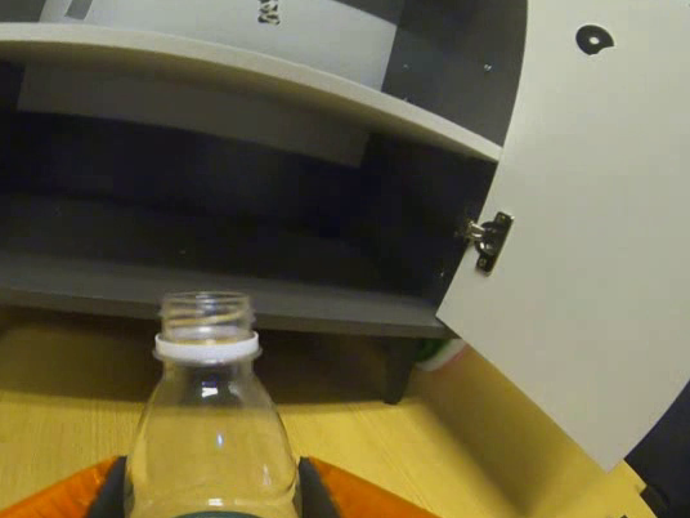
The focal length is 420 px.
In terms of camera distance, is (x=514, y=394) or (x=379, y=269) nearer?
(x=379, y=269)

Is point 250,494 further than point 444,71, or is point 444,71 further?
point 444,71

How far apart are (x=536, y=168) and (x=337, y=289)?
217 mm

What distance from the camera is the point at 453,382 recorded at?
1.674 ft

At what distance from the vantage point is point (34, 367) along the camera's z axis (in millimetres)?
272

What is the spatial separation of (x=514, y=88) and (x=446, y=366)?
0.398m

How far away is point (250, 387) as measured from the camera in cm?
11.7

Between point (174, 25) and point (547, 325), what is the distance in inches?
21.45

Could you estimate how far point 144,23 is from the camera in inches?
15.75

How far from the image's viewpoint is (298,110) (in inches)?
20.28

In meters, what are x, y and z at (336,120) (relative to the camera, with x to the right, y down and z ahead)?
(-0.001, -0.215, 0.543)

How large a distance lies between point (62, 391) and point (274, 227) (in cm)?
31.9

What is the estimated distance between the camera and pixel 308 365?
44.1 cm

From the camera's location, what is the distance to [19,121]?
1.165 ft

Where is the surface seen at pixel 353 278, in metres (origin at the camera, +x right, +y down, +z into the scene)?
(0.009, 0.022, 0.405)

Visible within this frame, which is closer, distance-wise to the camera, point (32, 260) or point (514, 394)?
point (32, 260)

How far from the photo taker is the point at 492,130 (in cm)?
38.5

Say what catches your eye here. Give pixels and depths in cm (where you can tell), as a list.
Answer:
- white shelf [231, 71]
- clear plastic bottle [210, 481]
- grey-and-white cabinet [192, 275]: 29.6 cm
